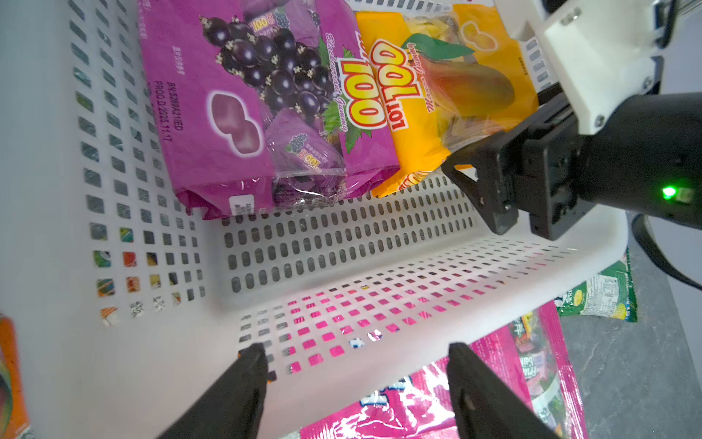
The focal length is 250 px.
Determine whether the basket at pixel (x=342, y=243) is within 0.05 m of the end-effector fingertips.
no
Determine whether the purple plastic bag at pixel (x=236, y=113) is within 0.1 m of the end-effector fingertips.
no
Determine whether the yellow-orange plastic bag at pixel (x=455, y=95) is within 0.4 m of the end-effector fingertips.
yes
